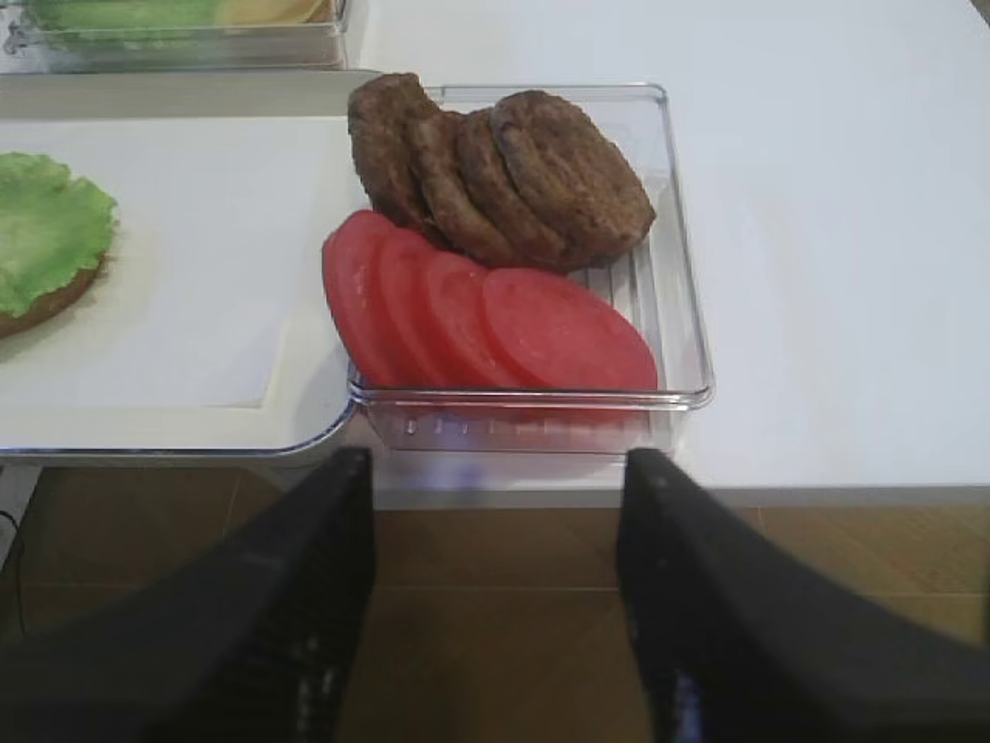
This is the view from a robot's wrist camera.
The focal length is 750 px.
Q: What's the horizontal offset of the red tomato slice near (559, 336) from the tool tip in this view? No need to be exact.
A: right: 26 millimetres
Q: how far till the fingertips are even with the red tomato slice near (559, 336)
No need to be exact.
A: 179 millimetres
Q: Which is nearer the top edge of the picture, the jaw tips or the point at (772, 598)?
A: the jaw tips
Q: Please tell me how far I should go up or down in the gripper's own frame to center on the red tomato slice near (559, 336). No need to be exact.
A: down: 39 millimetres
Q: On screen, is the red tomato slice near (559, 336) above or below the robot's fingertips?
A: above
